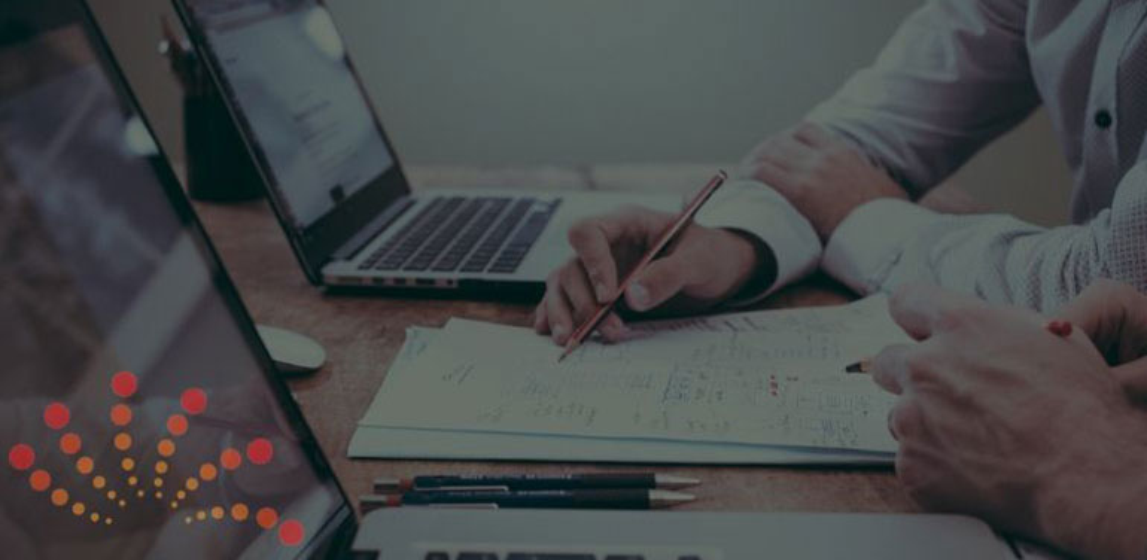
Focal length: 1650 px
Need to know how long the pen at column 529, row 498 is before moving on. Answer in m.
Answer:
0.142 m
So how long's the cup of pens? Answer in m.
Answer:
0.137 m
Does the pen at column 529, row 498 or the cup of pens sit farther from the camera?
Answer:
the cup of pens
